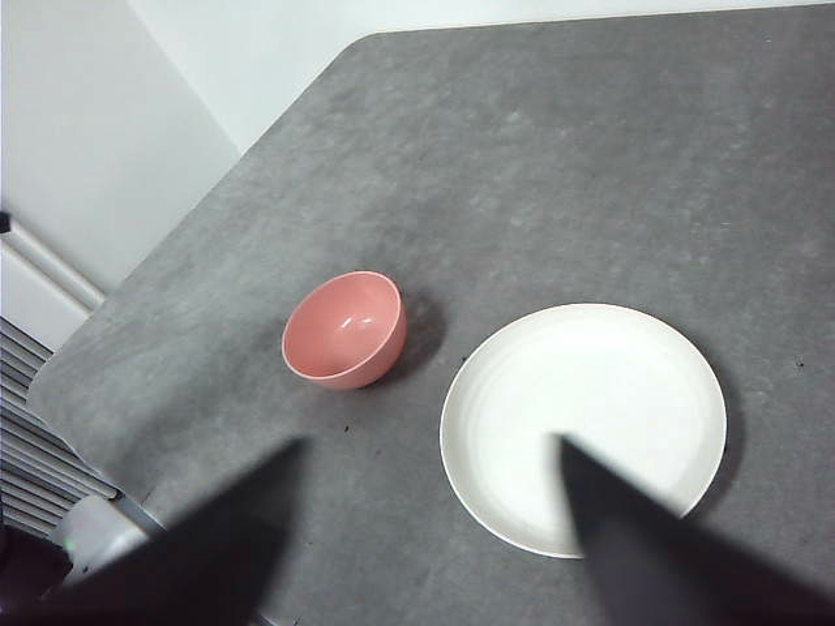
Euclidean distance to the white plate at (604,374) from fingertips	365 mm
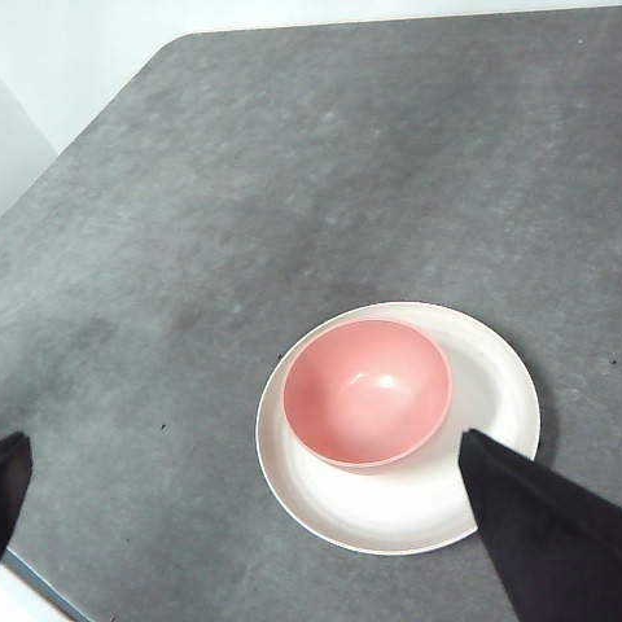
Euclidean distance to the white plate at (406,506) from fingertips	323 mm
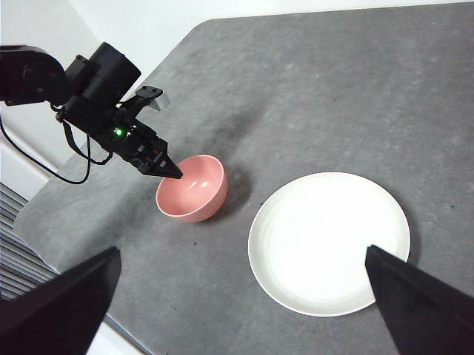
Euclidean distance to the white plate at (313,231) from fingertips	350 mm
